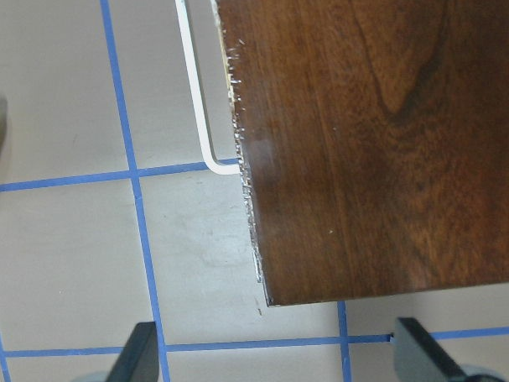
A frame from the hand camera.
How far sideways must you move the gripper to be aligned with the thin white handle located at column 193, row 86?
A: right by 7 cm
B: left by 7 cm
B: left by 7 cm
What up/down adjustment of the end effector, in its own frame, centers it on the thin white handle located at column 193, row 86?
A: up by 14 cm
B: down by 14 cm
A: up by 14 cm
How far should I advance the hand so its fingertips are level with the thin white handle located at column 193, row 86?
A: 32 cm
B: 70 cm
A: 32 cm
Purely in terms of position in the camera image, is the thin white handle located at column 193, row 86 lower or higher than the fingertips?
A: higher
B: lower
A: higher
